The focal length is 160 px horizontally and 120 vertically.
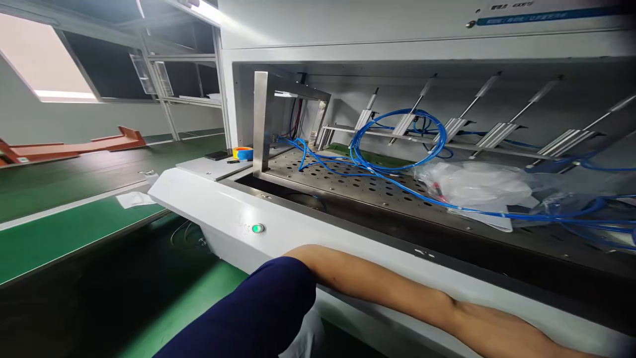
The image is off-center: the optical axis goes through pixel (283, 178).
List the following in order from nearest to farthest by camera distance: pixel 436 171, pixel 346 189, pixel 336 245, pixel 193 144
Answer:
pixel 336 245
pixel 346 189
pixel 436 171
pixel 193 144

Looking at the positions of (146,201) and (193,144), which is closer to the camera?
(146,201)

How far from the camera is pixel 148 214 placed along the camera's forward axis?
0.67 metres

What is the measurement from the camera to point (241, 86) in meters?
0.64

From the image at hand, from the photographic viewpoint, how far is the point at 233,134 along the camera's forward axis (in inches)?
29.46

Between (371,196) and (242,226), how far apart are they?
396mm

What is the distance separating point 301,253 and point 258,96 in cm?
49.6

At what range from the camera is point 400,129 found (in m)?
0.65

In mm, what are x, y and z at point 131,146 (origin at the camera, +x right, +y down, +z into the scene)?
(-1290, -356, 1325)

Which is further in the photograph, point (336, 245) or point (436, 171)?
point (436, 171)

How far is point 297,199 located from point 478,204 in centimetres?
68.6

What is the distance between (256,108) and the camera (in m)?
0.43

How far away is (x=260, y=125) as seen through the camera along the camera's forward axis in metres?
0.46

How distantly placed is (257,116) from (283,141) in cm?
59.7

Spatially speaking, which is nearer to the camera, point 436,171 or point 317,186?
point 317,186

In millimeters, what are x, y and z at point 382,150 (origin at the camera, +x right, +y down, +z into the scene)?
(650, -235, 1011)

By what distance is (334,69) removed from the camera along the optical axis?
0.76m

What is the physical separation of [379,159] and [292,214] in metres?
0.64

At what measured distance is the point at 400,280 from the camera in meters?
0.25

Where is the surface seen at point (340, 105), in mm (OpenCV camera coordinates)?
(354, -586, 956)

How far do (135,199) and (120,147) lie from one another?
0.98m

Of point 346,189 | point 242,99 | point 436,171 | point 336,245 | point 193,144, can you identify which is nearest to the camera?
point 336,245

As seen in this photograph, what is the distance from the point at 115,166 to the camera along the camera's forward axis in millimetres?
1000
